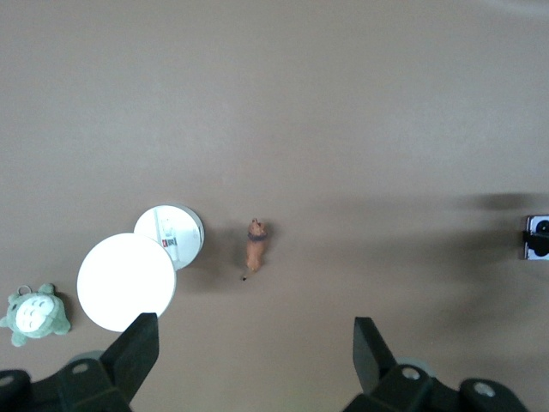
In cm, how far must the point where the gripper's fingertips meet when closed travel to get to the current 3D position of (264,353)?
53.8

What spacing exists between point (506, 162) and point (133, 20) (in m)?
0.719

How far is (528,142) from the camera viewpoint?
0.613 meters

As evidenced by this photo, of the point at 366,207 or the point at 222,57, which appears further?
the point at 366,207

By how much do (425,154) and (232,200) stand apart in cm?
36.8

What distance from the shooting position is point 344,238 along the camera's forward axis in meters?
0.628

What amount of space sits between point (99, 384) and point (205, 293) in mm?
556

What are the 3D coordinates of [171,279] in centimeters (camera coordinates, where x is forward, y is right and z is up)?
(40.5, -12.9, -8.5)

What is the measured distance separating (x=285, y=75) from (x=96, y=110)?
1.114 feet

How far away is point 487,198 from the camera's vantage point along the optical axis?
0.625m

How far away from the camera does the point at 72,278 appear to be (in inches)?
24.59

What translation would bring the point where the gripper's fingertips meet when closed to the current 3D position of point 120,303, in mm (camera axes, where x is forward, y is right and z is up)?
(236, -179, -51)

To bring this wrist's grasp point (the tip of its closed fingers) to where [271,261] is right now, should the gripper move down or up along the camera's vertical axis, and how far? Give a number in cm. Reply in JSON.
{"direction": "down", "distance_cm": 3.5}

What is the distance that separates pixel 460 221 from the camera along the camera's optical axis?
2.066 ft

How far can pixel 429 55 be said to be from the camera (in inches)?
23.15

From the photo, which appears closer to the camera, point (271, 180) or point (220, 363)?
point (271, 180)

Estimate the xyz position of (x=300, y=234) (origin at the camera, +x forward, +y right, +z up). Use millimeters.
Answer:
(625, 44, -47)

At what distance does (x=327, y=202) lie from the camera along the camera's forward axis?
2.029ft

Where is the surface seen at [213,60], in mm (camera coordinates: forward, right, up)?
(578, -112, 261)

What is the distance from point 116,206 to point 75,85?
222 mm

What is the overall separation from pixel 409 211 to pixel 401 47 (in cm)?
29.5

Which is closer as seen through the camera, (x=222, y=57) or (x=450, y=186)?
(x=222, y=57)

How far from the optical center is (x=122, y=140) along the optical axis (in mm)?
592

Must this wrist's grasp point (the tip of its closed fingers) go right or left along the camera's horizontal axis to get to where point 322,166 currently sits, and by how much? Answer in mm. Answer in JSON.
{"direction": "right", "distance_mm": 92}

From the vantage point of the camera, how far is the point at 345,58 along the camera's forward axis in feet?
1.918
